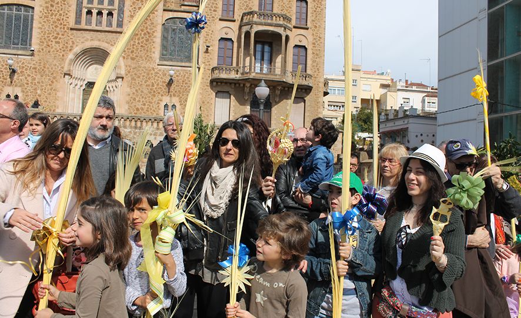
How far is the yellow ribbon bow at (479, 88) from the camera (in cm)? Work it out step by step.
Edges: (481, 76), (478, 101)
True span ≈ 21.6 cm
Apparent span = √((481 - 478)² + (101 - 76)²) = 25 px
Focal length ≈ 430 px
Distance = focal length × true span / apparent span = 430 × 21.6 / 25 = 371.5 cm
